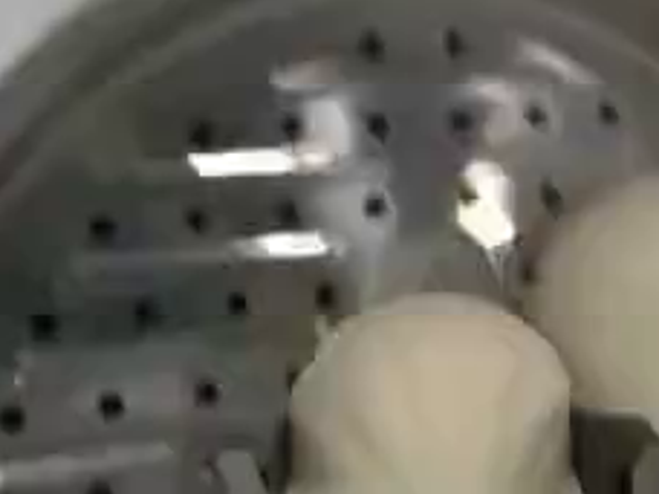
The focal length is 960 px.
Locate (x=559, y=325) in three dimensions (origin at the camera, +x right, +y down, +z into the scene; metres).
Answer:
(0.063, 0.021, 0.258)

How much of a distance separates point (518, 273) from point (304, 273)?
64mm

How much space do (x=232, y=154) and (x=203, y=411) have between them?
0.07 m

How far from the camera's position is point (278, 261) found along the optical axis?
26.1 cm

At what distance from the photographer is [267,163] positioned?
0.26m

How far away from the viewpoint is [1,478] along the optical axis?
0.798 feet

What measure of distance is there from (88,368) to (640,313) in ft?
0.47

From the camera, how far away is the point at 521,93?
0.28m

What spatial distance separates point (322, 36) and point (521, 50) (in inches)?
2.38

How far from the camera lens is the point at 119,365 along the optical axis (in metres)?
0.25

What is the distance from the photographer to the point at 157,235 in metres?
0.25

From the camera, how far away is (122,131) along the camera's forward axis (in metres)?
0.25

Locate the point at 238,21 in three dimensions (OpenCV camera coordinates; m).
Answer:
(-0.024, -0.060, 0.257)

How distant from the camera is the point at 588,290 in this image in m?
0.25

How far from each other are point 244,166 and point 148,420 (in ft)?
0.23

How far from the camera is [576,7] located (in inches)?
10.87

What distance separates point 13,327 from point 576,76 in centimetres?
17.3

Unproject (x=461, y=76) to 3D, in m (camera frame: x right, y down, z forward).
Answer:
(0.038, -0.049, 0.275)
